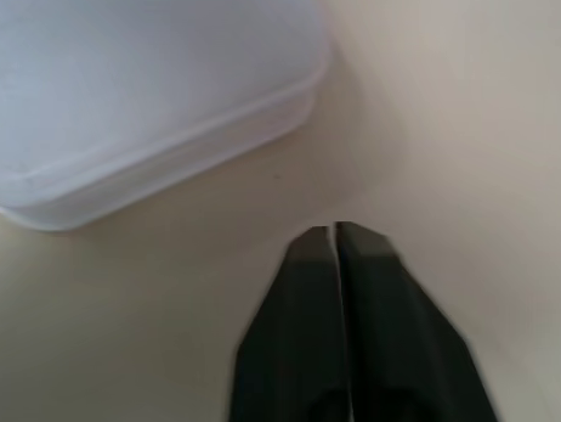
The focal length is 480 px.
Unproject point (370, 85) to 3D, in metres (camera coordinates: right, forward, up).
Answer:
(0.025, 0.131, 0.035)

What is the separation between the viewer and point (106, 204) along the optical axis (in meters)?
0.105

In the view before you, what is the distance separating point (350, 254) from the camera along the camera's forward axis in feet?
0.249

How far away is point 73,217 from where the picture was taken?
104mm

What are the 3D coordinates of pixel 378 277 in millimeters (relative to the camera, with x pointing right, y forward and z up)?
(14, 71, -10)

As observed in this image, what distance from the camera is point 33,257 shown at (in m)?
0.107

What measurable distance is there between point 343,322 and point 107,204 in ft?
0.204

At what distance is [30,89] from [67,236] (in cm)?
3.3

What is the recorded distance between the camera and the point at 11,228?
0.107m

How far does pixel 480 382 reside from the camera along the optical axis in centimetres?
6.2

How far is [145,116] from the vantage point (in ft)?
0.307

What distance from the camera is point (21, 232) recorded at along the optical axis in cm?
10.7

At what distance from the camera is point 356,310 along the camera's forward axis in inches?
2.66

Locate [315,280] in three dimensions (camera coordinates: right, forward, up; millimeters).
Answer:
(5, 73, -10)
